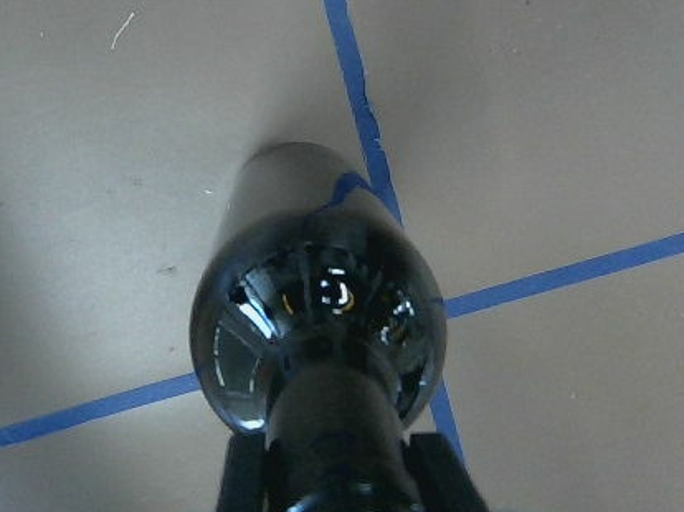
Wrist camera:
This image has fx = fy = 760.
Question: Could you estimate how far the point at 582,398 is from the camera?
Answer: Judging by eye, the point at 582,398 is 404 millimetres from the camera.

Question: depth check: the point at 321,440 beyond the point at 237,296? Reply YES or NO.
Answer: NO

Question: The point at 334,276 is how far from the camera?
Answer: From the viewpoint of this photo, the point at 334,276 is 196 millimetres away.

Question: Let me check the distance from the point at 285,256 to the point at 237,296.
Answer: Going straight from the point at 285,256 to the point at 237,296 covers 16 millimetres.

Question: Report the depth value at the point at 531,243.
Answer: Along the camera's viewing axis, the point at 531,243 is 377 millimetres out.

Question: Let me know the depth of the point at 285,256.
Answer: The estimated depth of the point at 285,256 from the camera is 201 millimetres.

